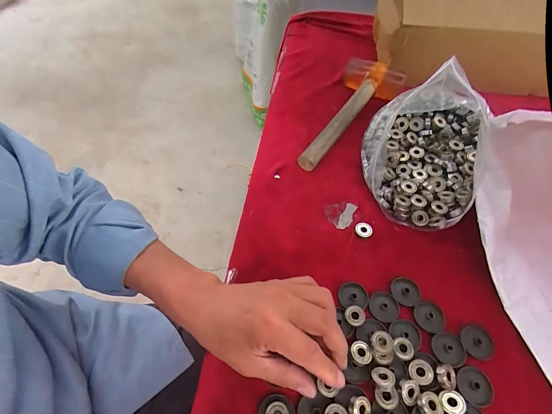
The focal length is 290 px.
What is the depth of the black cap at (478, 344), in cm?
30.4
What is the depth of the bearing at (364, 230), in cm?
38.6
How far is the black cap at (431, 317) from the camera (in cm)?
32.0
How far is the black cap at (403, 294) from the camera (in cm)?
33.6
